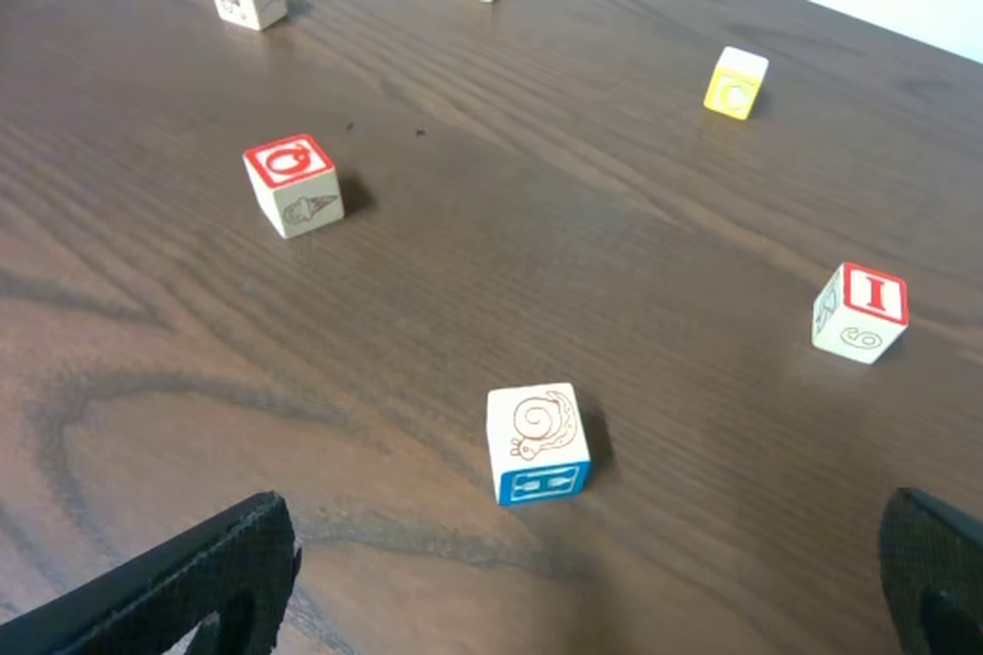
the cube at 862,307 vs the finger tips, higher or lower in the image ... Higher
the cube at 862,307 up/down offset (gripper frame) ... Down 3.3 cm
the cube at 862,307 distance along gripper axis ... 16.6 cm
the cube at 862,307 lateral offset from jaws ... Right 12.2 cm
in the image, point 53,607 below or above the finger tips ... Below
